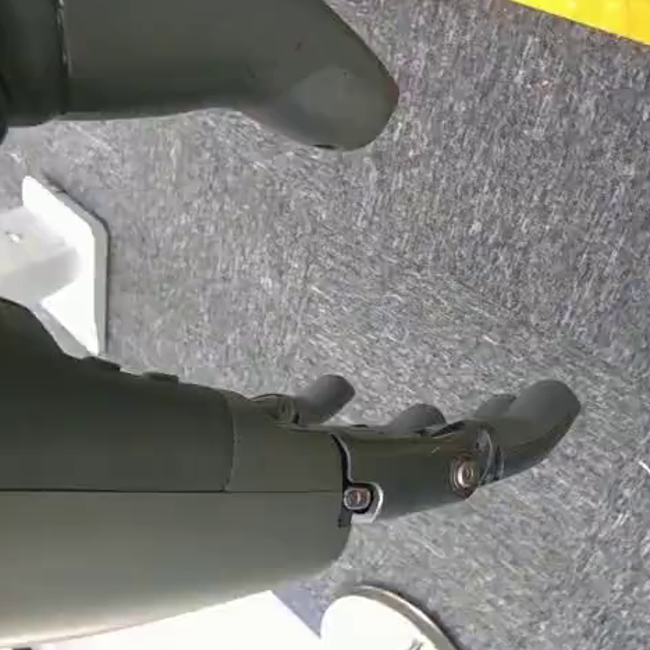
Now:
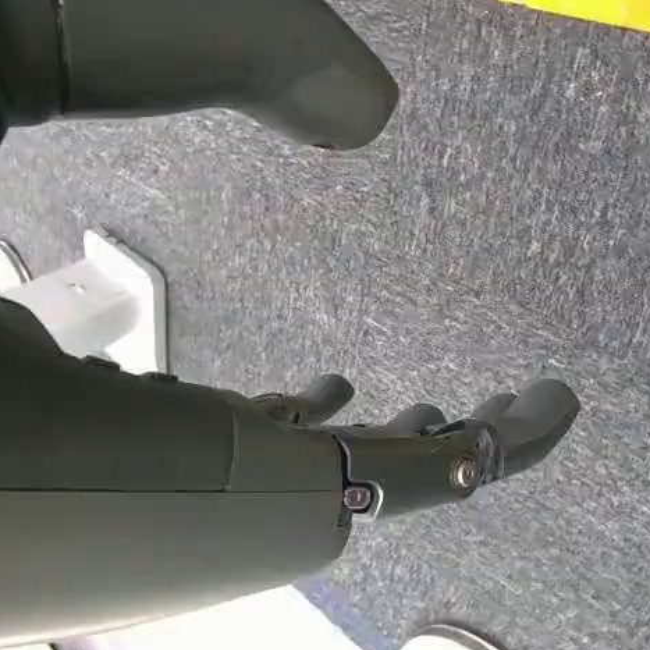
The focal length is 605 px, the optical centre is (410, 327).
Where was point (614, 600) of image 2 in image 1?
[529, 566]
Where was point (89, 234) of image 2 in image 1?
[29, 181]
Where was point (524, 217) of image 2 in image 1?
[467, 197]
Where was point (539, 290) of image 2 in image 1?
[477, 268]
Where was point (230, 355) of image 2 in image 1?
[172, 315]
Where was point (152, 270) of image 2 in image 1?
[95, 223]
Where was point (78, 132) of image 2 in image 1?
hidden
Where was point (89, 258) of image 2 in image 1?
[28, 205]
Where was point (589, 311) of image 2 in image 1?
[523, 291]
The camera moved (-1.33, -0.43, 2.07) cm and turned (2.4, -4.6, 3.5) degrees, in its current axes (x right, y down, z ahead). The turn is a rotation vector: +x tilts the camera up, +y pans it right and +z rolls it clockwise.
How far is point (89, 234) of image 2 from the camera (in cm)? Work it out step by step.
Same point in image 1: (29, 181)
Lens distortion: small
Corrected for the turn = (29, 181) rotated by (-2.4, 4.6, -3.5) degrees = (90, 234)
Shift in x = 90 - 89 = 1 px, too small to triangulate
Depth ≈ 128.2 cm
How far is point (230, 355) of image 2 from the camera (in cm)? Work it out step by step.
Same point in image 1: (172, 315)
Lens distortion: small
Corrected for the turn = (172, 315) rotated by (-2.4, 4.6, -3.5) degrees = (227, 353)
Shift in x = 227 - 230 = -3 px, too small to triangulate
Depth ≈ 114.5 cm
